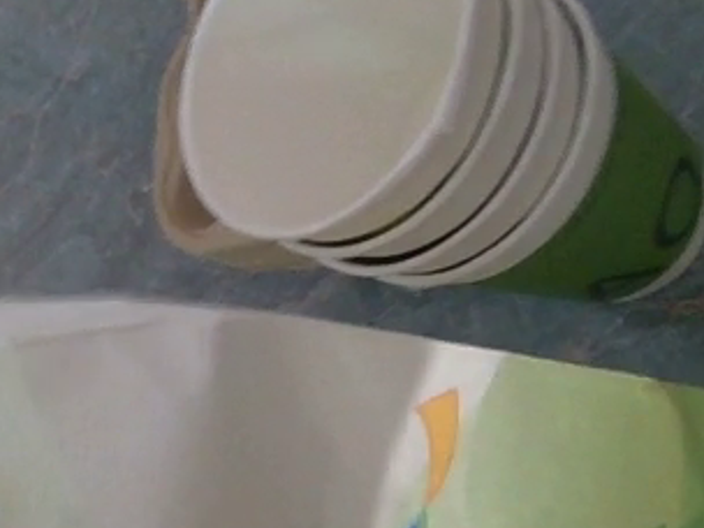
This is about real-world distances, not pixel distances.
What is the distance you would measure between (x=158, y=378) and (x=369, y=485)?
3.3 cm

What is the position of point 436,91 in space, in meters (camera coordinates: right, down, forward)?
(0.016, -0.033, 0.184)

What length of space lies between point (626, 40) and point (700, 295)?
97 millimetres

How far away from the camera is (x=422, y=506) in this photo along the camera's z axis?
0.377ft

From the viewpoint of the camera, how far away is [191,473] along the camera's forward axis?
0.08 metres

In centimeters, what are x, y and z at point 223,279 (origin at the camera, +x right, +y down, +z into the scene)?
(-6.7, 0.8, 46.4)

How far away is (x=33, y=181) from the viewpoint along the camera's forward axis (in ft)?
2.03

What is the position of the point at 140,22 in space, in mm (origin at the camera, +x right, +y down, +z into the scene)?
(-132, -149, 561)

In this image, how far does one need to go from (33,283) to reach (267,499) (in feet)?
1.79

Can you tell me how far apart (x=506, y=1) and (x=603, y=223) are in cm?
7.7

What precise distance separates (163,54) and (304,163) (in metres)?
0.36

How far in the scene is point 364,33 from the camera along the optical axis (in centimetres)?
20.1

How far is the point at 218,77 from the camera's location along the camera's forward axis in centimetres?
23.1

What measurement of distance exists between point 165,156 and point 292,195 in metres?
0.19

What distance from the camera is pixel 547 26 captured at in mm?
211

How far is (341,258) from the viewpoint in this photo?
8.87 inches

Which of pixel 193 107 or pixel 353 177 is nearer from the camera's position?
pixel 353 177

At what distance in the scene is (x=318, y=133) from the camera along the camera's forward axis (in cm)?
20.4

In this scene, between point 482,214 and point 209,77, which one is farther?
point 209,77

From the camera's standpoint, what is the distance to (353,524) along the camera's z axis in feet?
0.34
